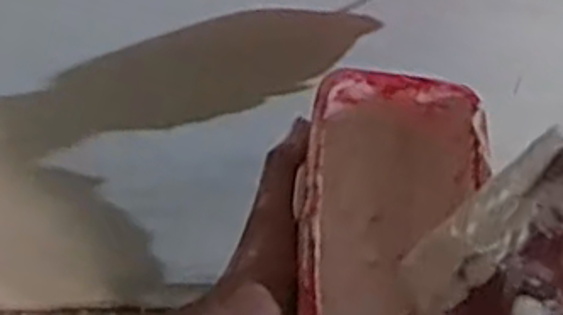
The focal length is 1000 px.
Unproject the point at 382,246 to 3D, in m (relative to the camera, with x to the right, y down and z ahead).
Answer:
(0.060, 0.053, 0.604)

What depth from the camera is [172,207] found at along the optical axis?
47.46 inches

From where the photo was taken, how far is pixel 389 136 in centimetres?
61.4

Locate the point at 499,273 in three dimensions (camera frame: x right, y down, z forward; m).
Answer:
(0.110, 0.058, 0.513)

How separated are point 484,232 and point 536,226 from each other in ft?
0.10

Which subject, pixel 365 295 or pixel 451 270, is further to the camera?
pixel 365 295

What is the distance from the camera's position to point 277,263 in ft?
1.89

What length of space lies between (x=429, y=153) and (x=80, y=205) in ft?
1.86

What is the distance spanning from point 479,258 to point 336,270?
109mm

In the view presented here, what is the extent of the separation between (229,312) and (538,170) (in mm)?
188

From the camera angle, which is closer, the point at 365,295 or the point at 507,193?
the point at 507,193

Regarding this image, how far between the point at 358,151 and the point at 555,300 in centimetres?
16.6

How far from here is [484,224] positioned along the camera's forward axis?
519 millimetres

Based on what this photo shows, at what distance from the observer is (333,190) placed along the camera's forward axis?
24.32 inches

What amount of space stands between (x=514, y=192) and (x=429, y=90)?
0.298 feet

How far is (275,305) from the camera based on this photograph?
1.881ft

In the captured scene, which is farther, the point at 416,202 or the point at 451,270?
the point at 416,202

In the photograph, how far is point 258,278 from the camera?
57.2 cm

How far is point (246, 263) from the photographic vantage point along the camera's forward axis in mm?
572

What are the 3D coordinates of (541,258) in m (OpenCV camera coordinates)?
(0.127, 0.049, 0.497)

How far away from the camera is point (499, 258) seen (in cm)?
51.0
